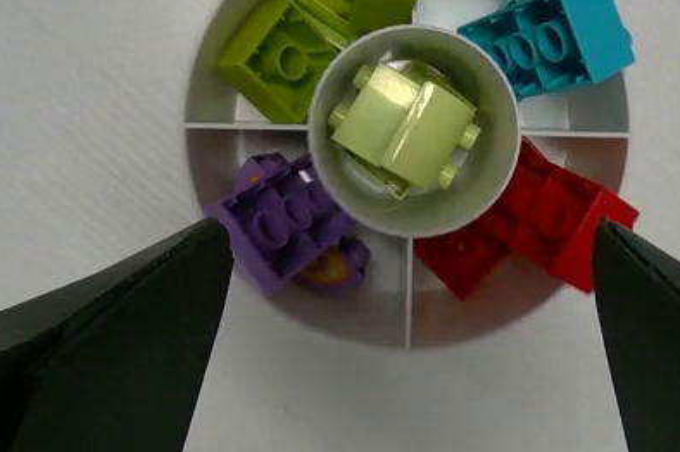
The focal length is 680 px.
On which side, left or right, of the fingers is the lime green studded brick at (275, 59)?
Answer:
left
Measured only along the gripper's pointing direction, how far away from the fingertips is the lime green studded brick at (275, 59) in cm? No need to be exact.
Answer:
9
